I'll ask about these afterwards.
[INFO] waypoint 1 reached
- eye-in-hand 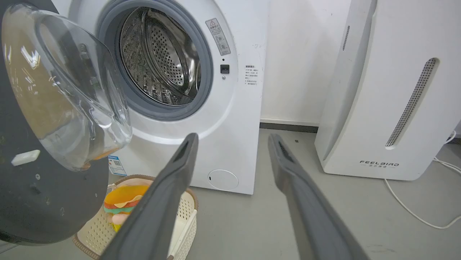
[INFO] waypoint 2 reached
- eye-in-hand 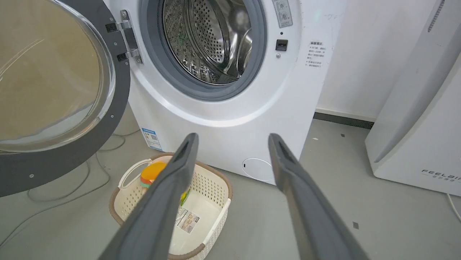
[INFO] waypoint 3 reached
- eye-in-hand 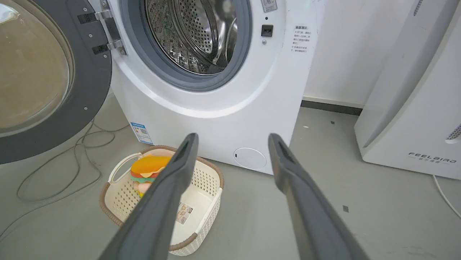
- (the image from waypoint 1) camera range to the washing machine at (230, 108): 19 in
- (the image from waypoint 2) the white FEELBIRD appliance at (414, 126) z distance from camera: 20 in
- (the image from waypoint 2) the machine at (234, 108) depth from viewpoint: 20 in
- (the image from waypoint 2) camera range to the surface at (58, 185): 27 in
